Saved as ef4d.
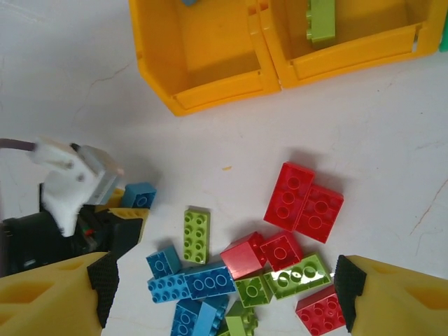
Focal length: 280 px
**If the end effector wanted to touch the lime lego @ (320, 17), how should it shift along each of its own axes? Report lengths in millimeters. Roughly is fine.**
right by 81 millimeters, up by 82 millimeters, forward by 198 millimeters

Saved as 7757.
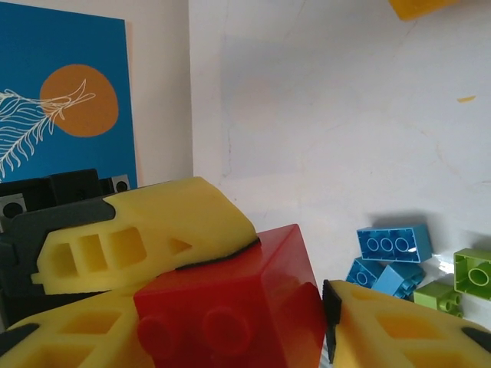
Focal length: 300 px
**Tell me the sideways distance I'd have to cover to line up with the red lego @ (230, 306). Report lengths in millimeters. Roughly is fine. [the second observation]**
left by 4 millimeters

